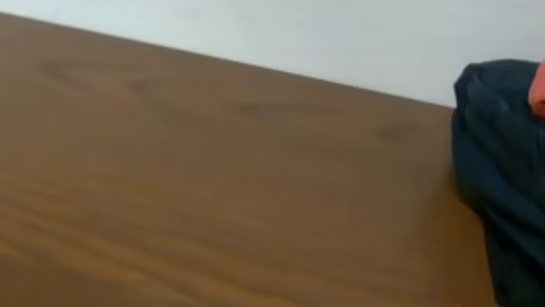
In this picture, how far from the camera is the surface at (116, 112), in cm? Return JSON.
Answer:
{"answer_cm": 50.8}
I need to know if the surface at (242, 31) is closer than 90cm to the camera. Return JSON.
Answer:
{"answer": true}
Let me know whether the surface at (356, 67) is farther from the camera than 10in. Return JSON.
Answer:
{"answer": true}
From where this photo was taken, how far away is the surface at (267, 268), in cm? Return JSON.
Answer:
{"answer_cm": 36.6}
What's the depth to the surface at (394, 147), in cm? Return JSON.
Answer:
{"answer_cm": 51.8}
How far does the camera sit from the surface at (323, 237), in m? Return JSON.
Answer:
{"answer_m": 0.397}
